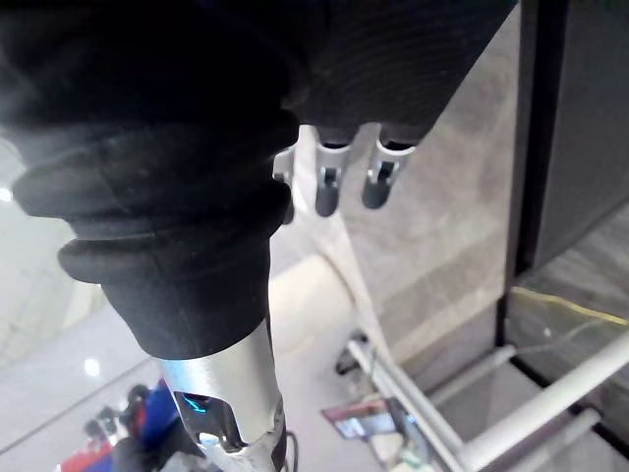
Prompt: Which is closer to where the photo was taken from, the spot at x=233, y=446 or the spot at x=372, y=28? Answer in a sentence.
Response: Depth-wise, of the spot at x=233, y=446 and the spot at x=372, y=28, the nearer is the spot at x=372, y=28.

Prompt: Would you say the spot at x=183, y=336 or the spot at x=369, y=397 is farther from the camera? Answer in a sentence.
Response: In terms of distance to the camera, between the spot at x=183, y=336 and the spot at x=369, y=397 the larger belongs to the spot at x=369, y=397.

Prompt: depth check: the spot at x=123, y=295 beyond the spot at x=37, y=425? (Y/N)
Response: N

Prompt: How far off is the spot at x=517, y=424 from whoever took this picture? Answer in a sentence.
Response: The distance between the lens and the spot at x=517, y=424 is 76.8cm.

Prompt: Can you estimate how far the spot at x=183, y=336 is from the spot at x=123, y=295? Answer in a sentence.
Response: The 3D distance between the spot at x=123, y=295 and the spot at x=183, y=336 comes to 1.6cm.

